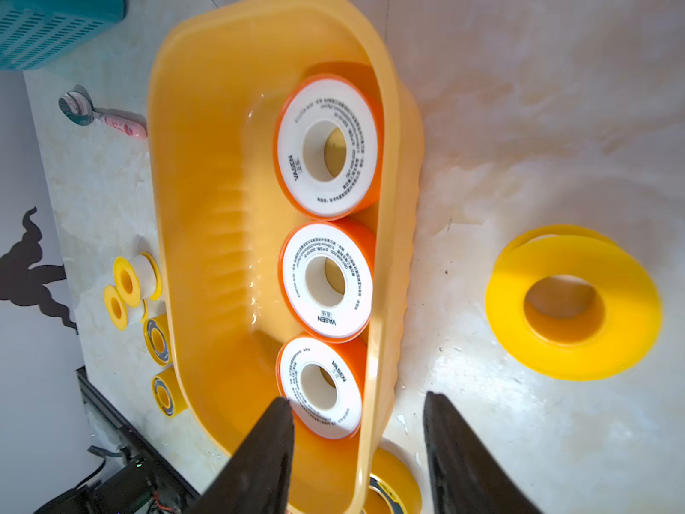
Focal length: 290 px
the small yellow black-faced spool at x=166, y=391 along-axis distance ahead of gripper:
178 mm
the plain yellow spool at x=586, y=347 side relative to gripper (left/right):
Right
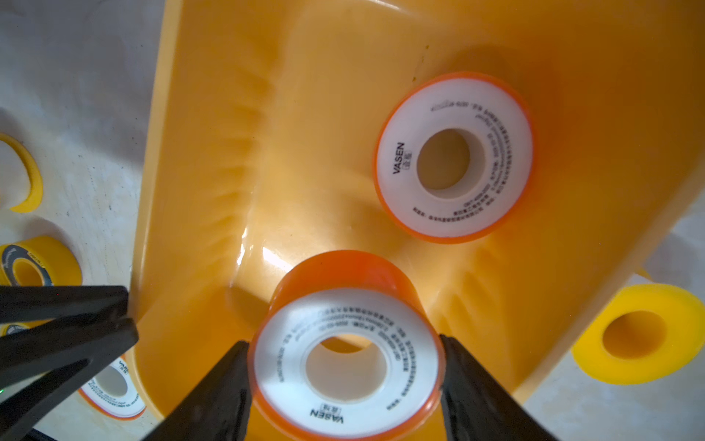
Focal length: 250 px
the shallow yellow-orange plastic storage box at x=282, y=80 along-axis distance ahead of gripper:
90 mm
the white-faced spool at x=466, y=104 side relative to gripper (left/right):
Right
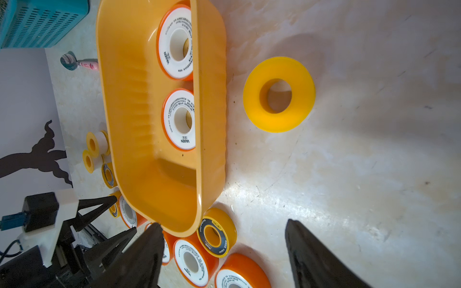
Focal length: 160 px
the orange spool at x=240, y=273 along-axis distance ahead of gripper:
45 mm
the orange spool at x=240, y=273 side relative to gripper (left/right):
Right
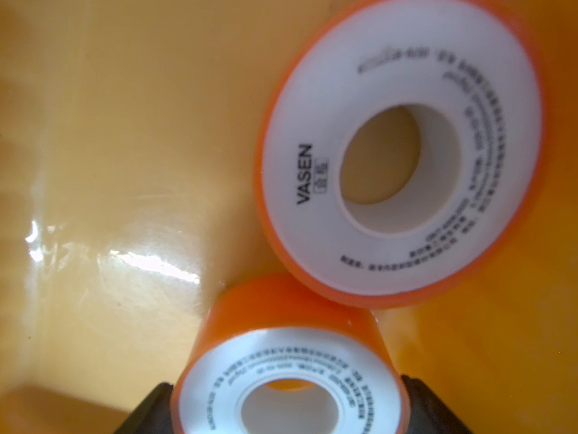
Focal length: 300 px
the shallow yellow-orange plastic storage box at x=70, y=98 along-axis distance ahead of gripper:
30 mm
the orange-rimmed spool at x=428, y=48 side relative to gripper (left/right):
Right
